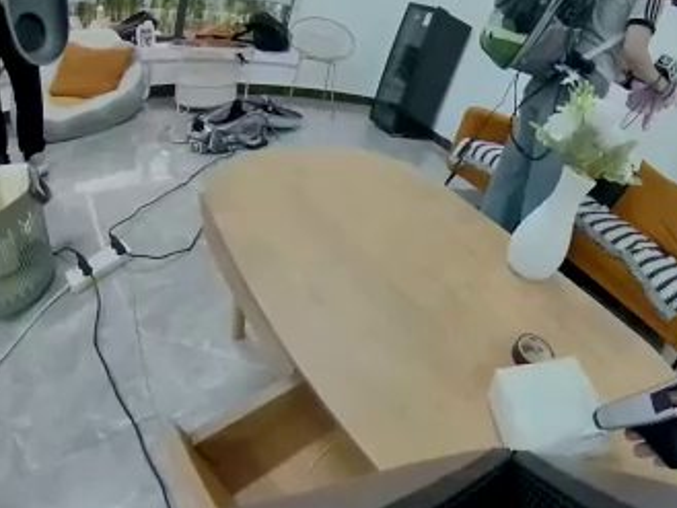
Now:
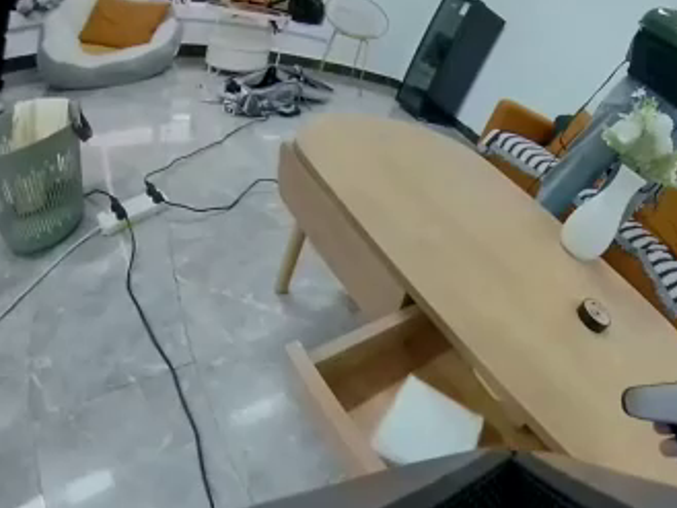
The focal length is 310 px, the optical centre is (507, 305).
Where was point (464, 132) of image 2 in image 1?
[440, 143]
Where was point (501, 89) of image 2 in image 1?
[472, 96]
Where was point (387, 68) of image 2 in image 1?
[358, 87]
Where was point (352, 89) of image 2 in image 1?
[324, 112]
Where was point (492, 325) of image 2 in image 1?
[382, 391]
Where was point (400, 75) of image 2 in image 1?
[371, 92]
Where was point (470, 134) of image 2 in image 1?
[446, 145]
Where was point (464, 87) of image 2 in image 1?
[437, 97]
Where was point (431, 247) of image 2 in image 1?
[324, 298]
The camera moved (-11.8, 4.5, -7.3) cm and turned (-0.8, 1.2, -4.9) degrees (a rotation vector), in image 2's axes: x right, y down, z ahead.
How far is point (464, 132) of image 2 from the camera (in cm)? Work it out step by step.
In image 1: (440, 143)
Lens distortion: too large to triangulate
Depth by eye ≈ 258.9 cm
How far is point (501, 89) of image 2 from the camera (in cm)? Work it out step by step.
In image 1: (472, 96)
Lens distortion: too large to triangulate
Depth by eye ≈ 226.8 cm
